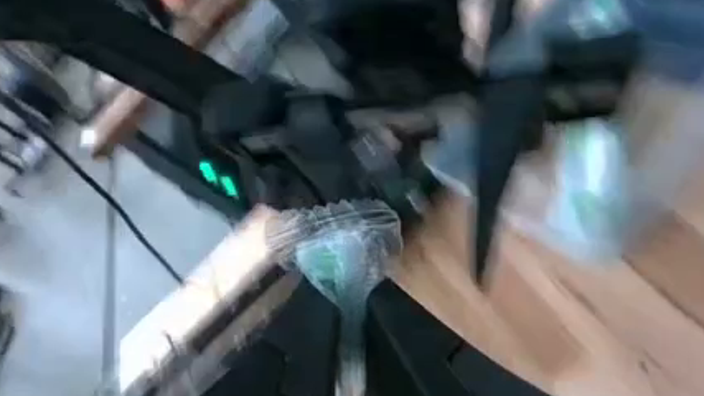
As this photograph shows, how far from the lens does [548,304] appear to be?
38.0 centimetres

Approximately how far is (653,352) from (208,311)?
1.433 feet

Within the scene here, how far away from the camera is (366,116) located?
10.06 inches

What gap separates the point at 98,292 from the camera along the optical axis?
303.8cm

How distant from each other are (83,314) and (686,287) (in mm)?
3289

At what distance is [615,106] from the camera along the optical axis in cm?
24.9

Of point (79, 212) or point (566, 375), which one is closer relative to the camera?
point (566, 375)

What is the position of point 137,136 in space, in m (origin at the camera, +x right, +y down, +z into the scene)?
(-0.619, -0.178, 1.494)

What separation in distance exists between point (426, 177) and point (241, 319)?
241 mm

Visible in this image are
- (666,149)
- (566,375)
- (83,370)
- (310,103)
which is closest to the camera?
(310,103)

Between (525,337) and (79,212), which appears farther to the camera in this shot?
(79,212)

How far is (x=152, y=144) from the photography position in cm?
155.3

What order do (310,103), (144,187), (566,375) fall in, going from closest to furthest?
(310,103) < (566,375) < (144,187)

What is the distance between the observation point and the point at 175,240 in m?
2.770

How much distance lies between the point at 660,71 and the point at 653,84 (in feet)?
0.036

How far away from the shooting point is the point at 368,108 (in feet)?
0.829

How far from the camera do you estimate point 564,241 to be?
1.250 feet

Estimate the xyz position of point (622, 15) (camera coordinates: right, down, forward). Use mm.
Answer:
(200, -136, 415)

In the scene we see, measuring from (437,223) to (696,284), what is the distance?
0.657 ft

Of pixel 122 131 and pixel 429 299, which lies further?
pixel 122 131

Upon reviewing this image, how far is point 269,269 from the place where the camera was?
56.7 cm

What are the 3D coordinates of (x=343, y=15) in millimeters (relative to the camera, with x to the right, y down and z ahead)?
(-4, -71, 208)

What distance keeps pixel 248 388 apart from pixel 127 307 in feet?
9.665
